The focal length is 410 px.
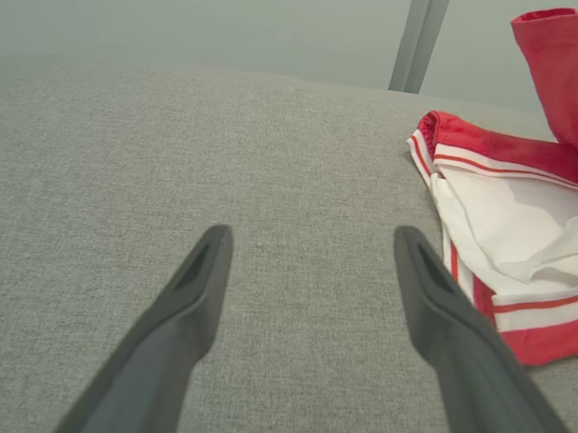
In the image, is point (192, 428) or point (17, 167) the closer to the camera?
point (192, 428)

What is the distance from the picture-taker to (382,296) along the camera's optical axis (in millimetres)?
219

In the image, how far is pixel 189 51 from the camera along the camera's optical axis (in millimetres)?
754

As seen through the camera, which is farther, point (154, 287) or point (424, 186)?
point (424, 186)

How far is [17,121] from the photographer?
0.317 m

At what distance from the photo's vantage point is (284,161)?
11.91 inches

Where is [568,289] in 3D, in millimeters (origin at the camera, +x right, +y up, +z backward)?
(147, -38, -207)

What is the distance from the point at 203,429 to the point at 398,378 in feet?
0.293

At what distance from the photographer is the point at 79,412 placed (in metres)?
0.061

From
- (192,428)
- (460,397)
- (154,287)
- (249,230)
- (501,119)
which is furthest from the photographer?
(501,119)

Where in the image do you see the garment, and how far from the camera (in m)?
(567, 246), 0.222 m

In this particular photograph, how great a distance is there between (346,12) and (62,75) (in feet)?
1.645

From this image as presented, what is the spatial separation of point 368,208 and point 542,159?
0.463 ft

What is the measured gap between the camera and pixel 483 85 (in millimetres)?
801

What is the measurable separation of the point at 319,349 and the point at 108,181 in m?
0.171

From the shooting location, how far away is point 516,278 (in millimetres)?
212

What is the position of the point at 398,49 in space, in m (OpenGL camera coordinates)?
(0.204, 0.312, -0.750)

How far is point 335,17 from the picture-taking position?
0.715 meters
